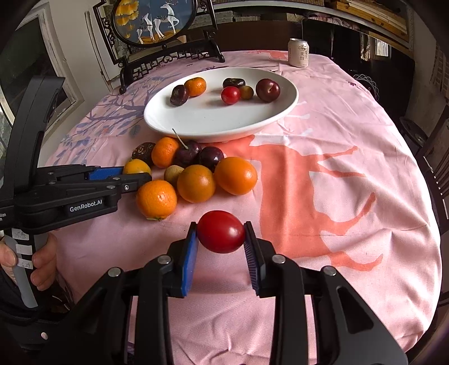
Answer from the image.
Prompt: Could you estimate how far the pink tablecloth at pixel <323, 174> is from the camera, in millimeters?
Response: Approximately 165 millimeters

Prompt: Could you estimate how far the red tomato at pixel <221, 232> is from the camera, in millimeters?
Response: Approximately 102 millimeters

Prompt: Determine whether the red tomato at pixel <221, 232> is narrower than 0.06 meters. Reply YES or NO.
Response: YES

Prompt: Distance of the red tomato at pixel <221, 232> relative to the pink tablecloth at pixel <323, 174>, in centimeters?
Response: Approximately 13.3 centimeters

